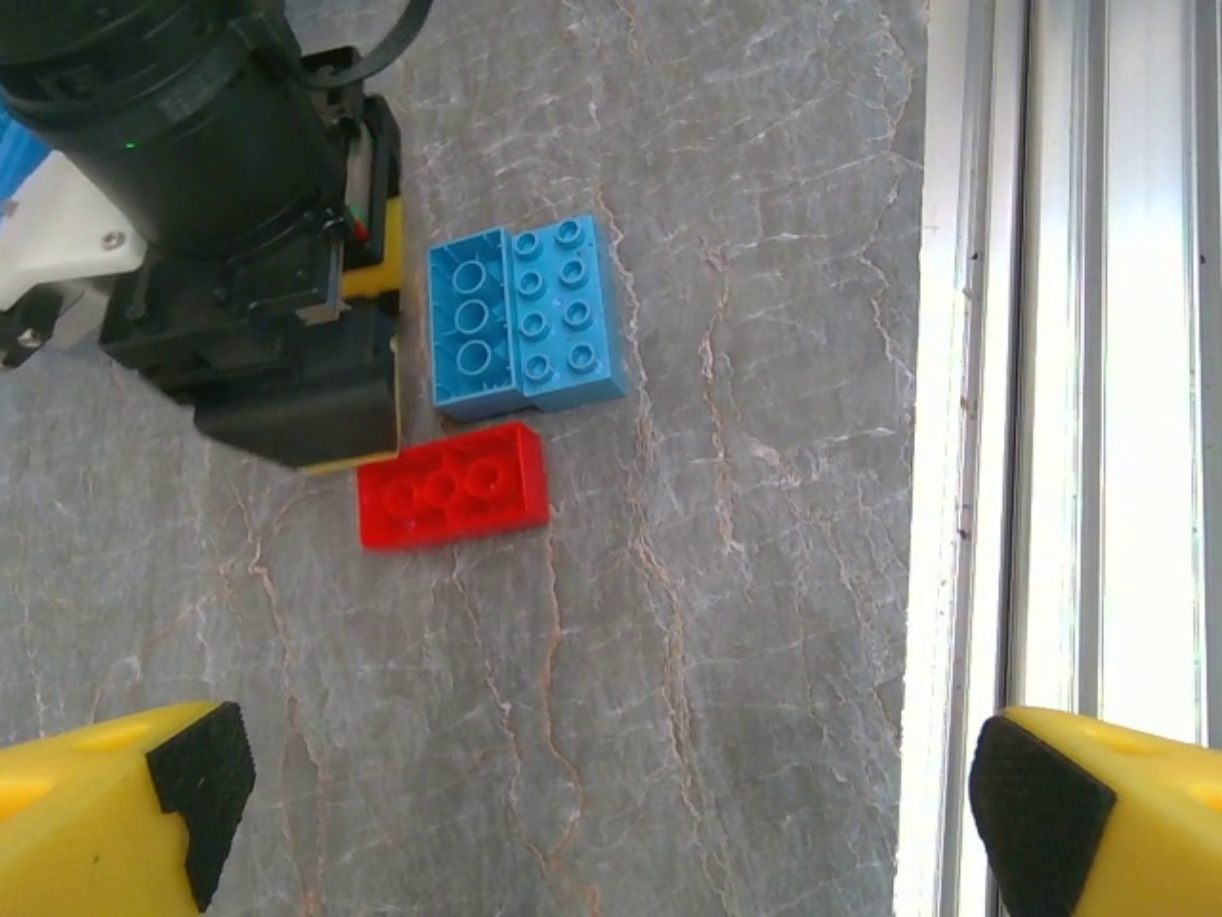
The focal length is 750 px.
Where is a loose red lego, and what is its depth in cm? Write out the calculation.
Location: (453, 486)
Endpoints: (357, 507), (544, 470)
Span in pixels = sqrt((544 - 357)^2 + (507 - 470)^2) = 191 px
Actual span: about 6.6 cm
Depth = focal length * actual span / span in pixels = 750 * 6.6 / 191 = 25.9 cm
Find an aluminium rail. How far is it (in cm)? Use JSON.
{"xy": [1070, 381], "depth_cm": 22.3}
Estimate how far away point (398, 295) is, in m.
0.294
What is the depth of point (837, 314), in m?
0.249
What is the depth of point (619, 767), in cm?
23.5
